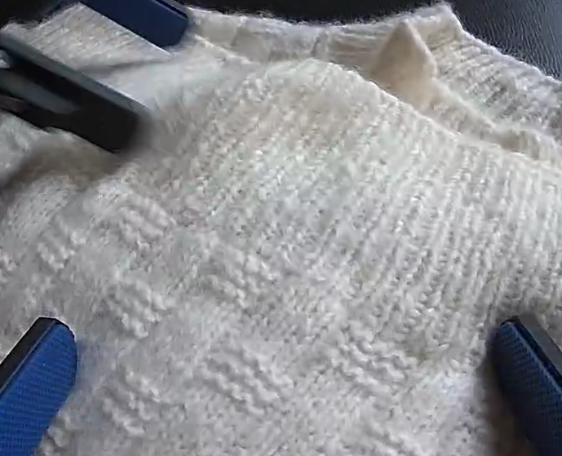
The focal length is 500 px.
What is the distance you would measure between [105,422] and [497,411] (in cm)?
9.0

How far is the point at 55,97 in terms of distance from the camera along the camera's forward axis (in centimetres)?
12.1

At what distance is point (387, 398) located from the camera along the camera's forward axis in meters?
0.107

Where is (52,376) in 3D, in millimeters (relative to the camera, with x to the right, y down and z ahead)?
(-50, 34, 100)

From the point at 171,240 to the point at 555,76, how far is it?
0.497 feet

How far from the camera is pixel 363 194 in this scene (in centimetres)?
13.2

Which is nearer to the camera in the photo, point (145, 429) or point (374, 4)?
point (145, 429)

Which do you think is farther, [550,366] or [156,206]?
[156,206]

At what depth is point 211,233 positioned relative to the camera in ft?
0.427

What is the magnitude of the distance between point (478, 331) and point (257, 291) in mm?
55

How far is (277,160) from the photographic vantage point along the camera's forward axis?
5.47 inches

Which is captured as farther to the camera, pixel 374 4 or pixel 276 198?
pixel 374 4

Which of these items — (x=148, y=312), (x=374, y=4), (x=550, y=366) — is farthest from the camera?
(x=374, y=4)

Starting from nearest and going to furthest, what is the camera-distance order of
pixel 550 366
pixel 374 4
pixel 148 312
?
pixel 550 366
pixel 148 312
pixel 374 4

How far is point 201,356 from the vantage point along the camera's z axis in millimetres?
114

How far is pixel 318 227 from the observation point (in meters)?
0.129

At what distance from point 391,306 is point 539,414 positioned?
0.045m

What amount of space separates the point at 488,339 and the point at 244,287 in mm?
61

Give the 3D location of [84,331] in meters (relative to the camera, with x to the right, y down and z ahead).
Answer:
(-0.050, 0.027, 0.119)

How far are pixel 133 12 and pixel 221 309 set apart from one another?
115mm

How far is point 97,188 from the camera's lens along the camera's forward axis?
14.0cm

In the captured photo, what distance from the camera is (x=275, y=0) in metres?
0.229

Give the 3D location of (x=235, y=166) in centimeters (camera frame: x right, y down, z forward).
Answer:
(-1.3, -1.7, 13.9)
